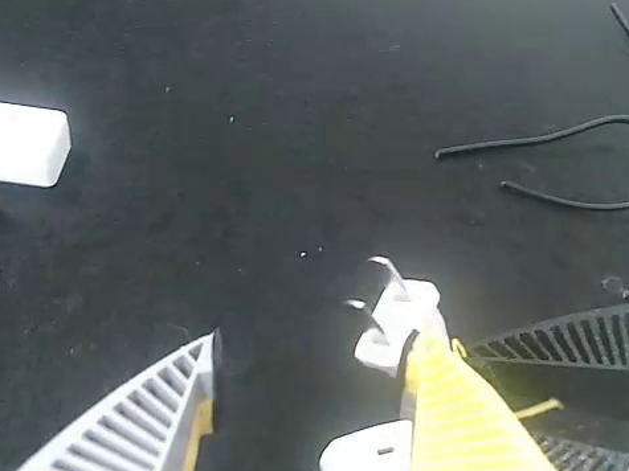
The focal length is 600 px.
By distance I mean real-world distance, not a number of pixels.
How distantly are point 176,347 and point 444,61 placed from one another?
25.5 centimetres

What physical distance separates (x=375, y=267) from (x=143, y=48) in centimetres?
17.7

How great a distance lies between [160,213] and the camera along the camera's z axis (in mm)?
259

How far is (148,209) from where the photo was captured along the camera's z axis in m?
0.259

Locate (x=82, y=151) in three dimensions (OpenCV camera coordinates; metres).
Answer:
(-0.106, -0.038, 0.270)

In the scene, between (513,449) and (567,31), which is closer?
(513,449)

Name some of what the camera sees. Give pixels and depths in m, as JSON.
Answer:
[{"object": "outlet socket", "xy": [1, 143], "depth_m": 0.236}]

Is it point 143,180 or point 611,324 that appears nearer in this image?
point 611,324

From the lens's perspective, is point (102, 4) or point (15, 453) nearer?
point (15, 453)

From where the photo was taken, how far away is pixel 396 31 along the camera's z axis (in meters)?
0.391

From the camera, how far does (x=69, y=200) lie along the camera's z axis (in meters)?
0.252

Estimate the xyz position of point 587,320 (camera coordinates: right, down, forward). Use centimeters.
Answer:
(6.9, 2.2, 15.7)

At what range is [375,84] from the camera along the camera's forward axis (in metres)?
0.353

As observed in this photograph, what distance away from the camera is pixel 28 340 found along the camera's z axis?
0.210 metres

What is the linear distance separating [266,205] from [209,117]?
6.3 cm

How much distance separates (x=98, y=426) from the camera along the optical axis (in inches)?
3.49

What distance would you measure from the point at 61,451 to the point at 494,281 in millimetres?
229

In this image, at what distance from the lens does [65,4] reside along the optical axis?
0.335m
